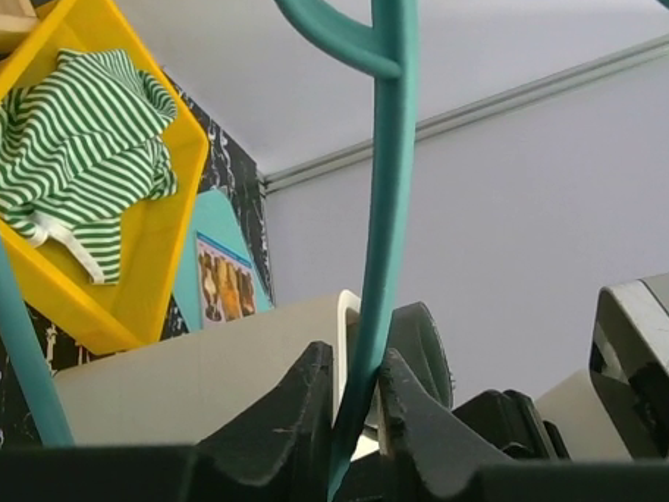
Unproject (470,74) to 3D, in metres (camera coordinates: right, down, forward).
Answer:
(0.237, -0.307, 0.996)

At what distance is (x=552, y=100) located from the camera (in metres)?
1.037

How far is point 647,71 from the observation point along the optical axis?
0.986m

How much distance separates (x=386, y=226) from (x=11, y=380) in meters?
0.467

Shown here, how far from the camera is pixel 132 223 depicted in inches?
27.01

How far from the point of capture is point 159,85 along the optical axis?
25.12 inches

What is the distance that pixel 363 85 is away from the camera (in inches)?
38.81

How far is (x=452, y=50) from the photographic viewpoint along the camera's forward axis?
93.8 cm

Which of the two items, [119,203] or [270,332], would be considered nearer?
[270,332]

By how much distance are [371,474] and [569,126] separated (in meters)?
0.980

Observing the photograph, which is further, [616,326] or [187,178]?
[187,178]

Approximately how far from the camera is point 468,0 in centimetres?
84.8

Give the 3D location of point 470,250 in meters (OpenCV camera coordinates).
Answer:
(0.239, -0.001, 0.998)

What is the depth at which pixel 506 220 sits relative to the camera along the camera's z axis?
99.4cm

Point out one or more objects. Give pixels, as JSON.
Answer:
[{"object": "thin hanger bar", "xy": [385, 213]}]

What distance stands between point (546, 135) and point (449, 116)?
18.1 centimetres

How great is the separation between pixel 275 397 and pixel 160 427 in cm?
38.0

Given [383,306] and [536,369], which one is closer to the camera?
[383,306]
